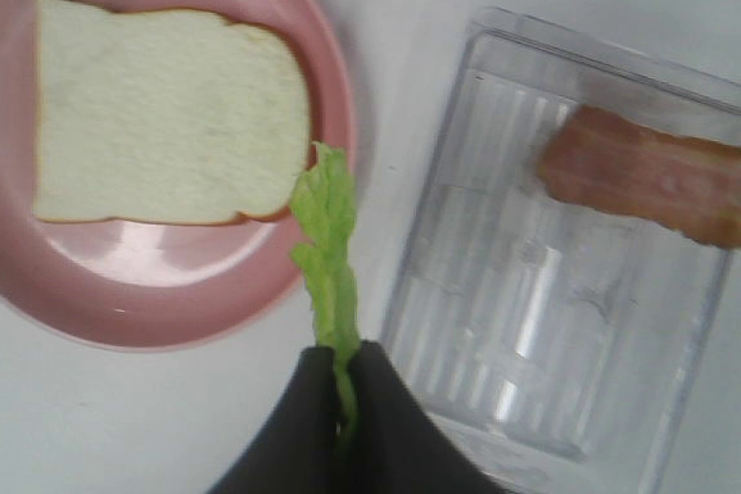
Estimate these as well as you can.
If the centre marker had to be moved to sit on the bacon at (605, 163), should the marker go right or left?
right

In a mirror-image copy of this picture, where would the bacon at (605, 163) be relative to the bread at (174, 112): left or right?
left

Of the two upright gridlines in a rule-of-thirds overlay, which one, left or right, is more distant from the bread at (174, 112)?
right

